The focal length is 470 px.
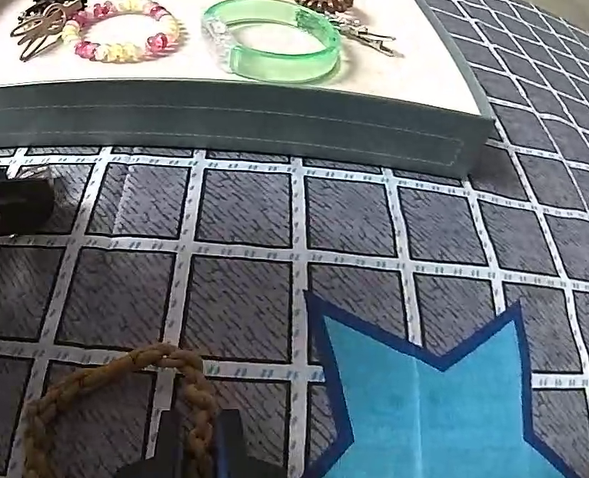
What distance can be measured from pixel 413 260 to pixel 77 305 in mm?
119

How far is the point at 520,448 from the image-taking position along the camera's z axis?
0.439ft

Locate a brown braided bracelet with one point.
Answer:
[116, 422]

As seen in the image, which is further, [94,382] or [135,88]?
[135,88]

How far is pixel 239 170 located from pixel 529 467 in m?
0.15

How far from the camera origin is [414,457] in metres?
0.13

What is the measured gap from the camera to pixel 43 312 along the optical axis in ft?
0.44

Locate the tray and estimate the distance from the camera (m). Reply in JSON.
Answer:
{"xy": [178, 134], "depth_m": 0.182}

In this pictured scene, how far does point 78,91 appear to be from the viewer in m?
0.16

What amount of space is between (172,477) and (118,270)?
8.3cm

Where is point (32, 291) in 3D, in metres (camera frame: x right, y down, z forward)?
(-0.085, 0.016, 0.138)

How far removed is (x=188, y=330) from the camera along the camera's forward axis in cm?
14.0

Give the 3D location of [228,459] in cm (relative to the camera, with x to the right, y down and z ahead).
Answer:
(-1.3, 4.7, 9.2)

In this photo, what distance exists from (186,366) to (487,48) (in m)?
0.32

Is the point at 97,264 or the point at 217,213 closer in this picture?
the point at 97,264

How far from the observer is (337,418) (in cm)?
13.1

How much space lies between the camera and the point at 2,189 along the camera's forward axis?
126 mm

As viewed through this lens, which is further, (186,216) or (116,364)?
(186,216)

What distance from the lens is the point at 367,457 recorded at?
12.5 cm
